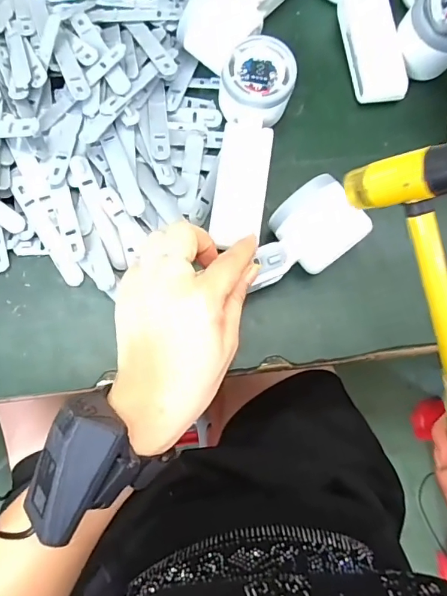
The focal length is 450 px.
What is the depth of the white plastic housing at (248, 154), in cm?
35.5
